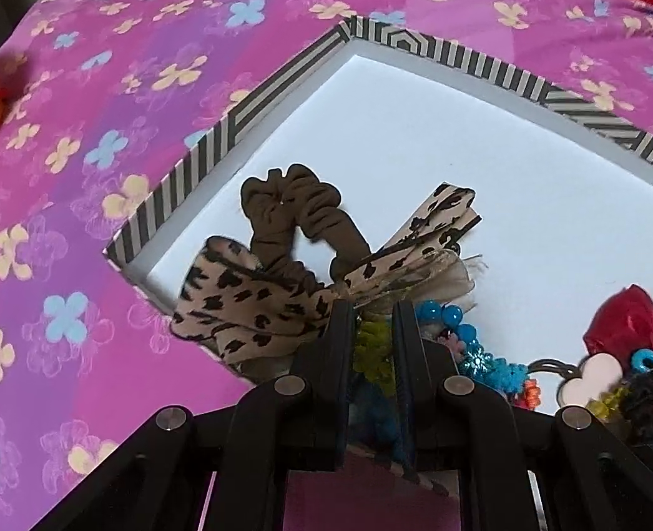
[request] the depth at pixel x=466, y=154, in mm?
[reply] 210 millimeters
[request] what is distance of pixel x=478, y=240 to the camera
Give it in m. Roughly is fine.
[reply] 0.19 meters
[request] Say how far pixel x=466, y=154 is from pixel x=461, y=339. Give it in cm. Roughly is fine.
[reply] 12 centimeters
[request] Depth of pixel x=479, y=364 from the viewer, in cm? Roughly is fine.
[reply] 14 centimeters
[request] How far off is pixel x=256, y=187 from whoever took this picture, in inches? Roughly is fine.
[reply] 7 inches
